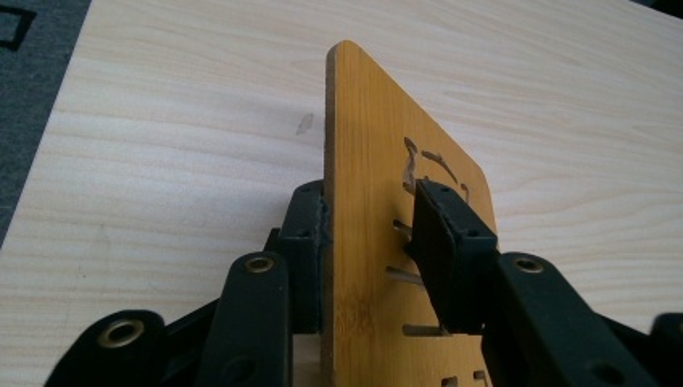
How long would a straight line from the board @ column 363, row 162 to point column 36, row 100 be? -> about 89.2 cm
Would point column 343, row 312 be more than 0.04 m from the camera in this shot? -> yes
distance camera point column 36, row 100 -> about 70.8 cm
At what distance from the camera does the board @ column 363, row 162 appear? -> about 10.2 cm
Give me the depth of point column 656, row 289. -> about 22.2 cm
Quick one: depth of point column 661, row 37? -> about 35.9 cm
